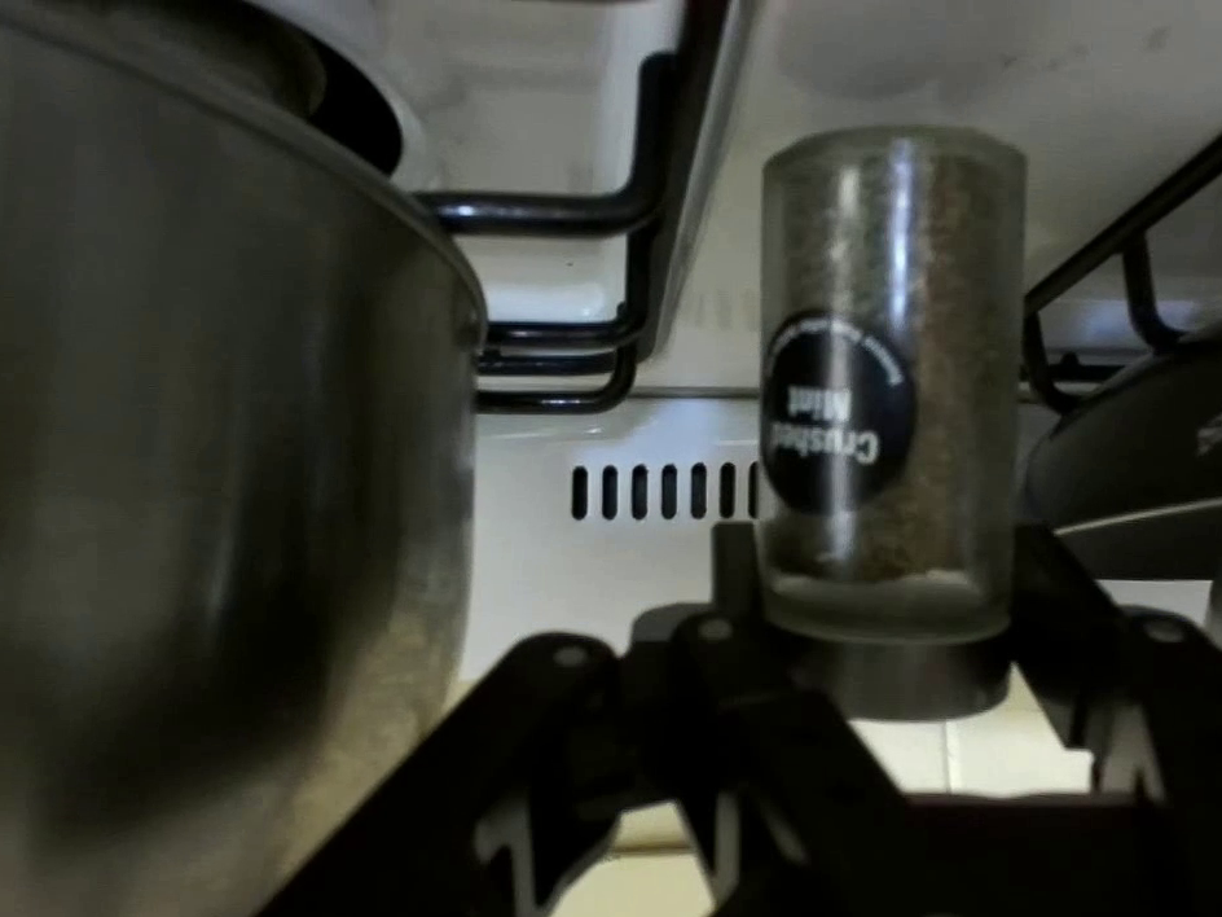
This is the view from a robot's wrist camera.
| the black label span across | 0.023 m. |
